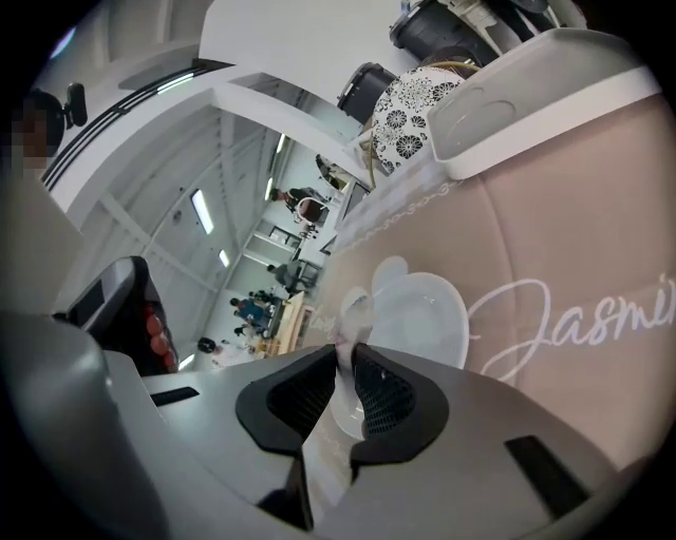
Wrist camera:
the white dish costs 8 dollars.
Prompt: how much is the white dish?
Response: the white dish costs 8 dollars.

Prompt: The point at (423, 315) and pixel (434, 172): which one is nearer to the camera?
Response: The point at (423, 315)

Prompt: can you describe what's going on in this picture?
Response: a gripper with black fingers is reaching toward a white dish on a pinkish-beige tablecloth with writing on it. a pale tray and some dark equipment sit further along. behind it is a big white room with ceiling lights, where several people are gathered around tables.

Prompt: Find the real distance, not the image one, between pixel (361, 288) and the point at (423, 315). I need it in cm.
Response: 11.0 centimeters

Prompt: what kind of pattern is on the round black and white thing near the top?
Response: floral

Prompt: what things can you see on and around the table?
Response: there's a white dish, a pale shallow tray, a round patterned item, some dark equipment and the gripper's black fingers.

